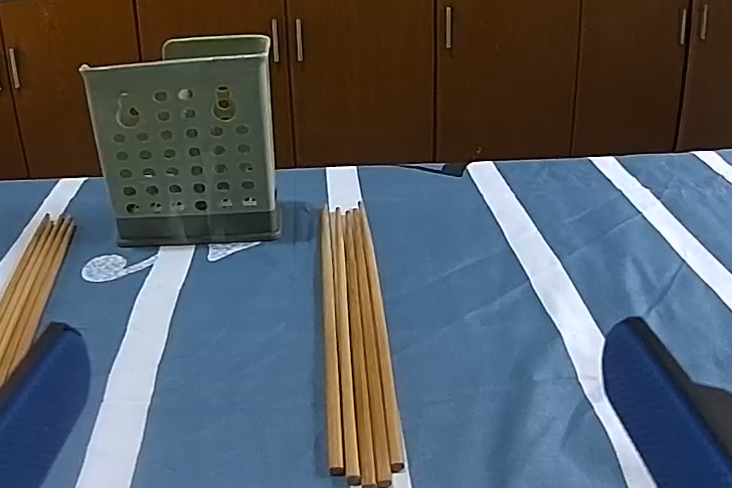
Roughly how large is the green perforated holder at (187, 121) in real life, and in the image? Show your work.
True size ≈ 15.6 cm
Edge pixels: (174, 39), (185, 242)
Apparent size = √((185 − 174)² + (242 − 39)²) = 203 px
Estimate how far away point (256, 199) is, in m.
0.453
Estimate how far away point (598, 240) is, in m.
0.446
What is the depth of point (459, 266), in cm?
42.3
